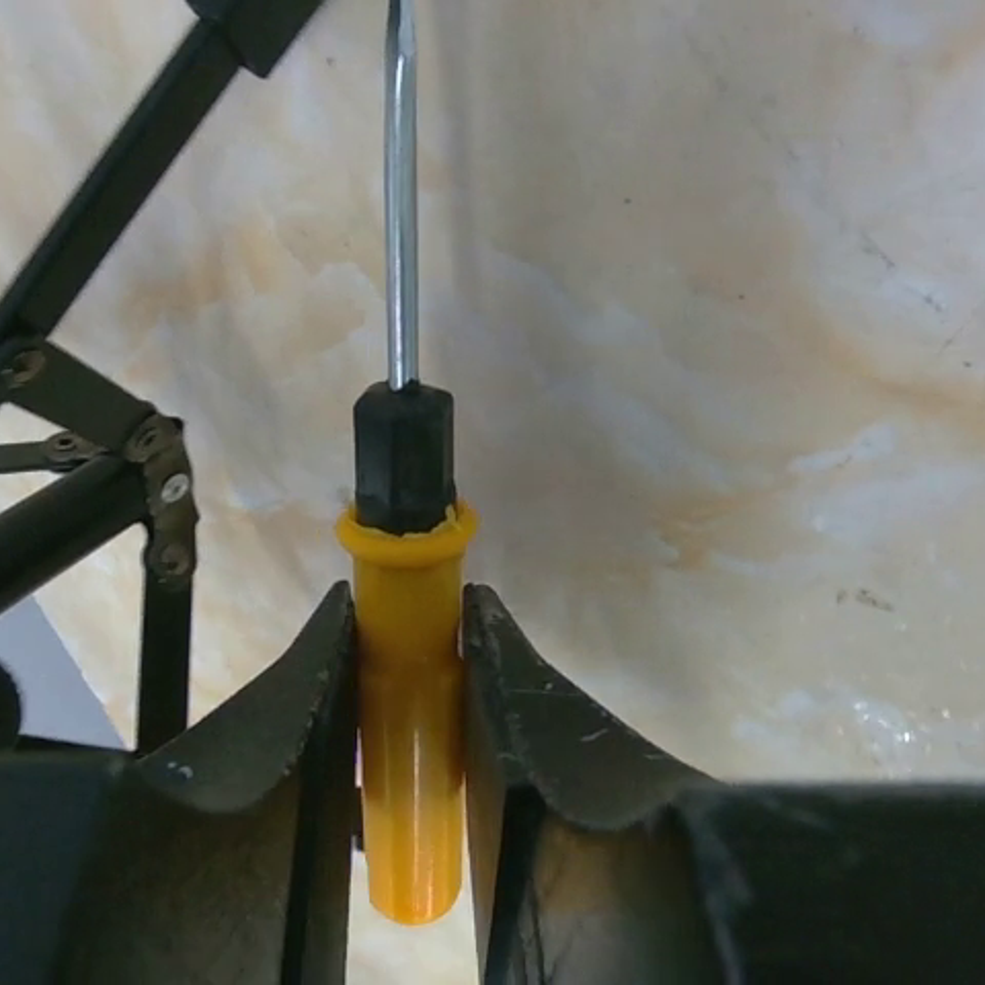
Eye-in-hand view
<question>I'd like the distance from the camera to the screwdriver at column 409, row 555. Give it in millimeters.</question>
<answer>112</answer>
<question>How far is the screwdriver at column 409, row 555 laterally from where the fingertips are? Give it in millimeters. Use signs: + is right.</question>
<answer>-1</answer>
